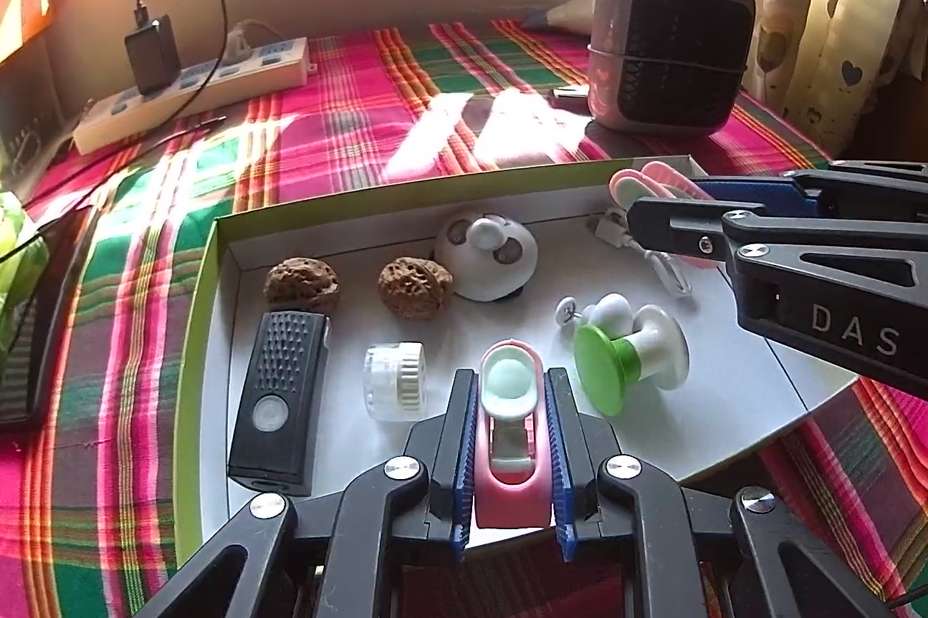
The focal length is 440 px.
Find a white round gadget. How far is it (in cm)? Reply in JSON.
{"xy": [486, 255], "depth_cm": 18.2}
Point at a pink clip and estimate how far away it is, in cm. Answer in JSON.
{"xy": [511, 449], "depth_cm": 9.9}
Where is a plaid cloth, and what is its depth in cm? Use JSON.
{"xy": [365, 98], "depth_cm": 31.7}
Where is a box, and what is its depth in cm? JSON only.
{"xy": [204, 284], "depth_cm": 14.4}
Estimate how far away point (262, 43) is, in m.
0.37
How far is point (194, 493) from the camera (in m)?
0.10
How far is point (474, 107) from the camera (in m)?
0.31
